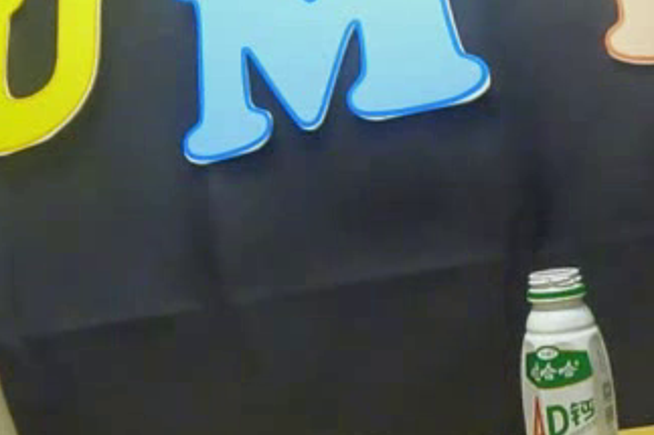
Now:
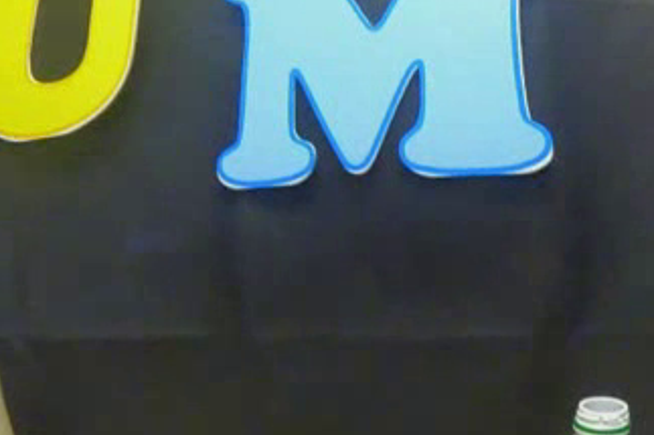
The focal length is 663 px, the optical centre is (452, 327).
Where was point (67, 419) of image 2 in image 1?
[67, 411]
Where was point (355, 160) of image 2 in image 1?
[308, 118]
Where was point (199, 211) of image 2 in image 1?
[171, 191]
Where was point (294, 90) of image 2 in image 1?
[246, 65]
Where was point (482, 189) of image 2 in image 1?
[431, 124]
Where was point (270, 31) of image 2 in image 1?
[219, 19]
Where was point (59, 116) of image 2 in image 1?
[37, 125]
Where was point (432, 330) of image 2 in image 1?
[403, 269]
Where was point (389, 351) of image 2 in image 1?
[365, 294]
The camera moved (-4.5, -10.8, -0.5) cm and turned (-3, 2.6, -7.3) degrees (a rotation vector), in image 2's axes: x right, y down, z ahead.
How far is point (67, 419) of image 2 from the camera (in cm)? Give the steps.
Match in image 1: (67, 411)
Lens distortion: too large to triangulate
Depth by eye ~ 68.7 cm
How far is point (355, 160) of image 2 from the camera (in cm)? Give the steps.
Match in image 1: (308, 118)
Lens distortion: too large to triangulate
Depth by eye ~ 60.5 cm
